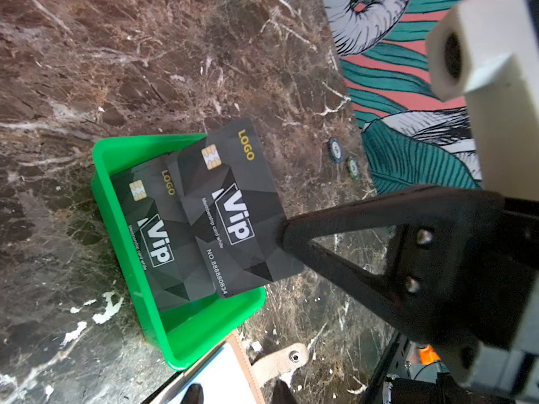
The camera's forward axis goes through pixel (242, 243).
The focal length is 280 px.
What is the position of the black VIP card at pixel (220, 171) in cm, measured from the camera along the axes x right, y down, z forward?
(-0.9, -3.5, 15.5)
